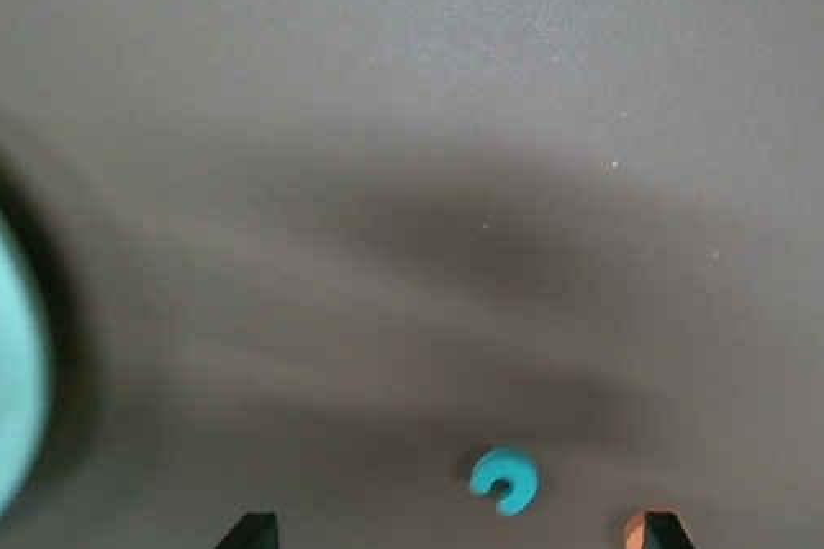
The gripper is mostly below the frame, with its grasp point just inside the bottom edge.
In the gripper's camera frame, the direction toward the blue plate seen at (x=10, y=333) is up.
The axial distance from the jaws to the blue plate is 5.8cm.
Aligning the TCP with the blue plate requires a shift to the left.
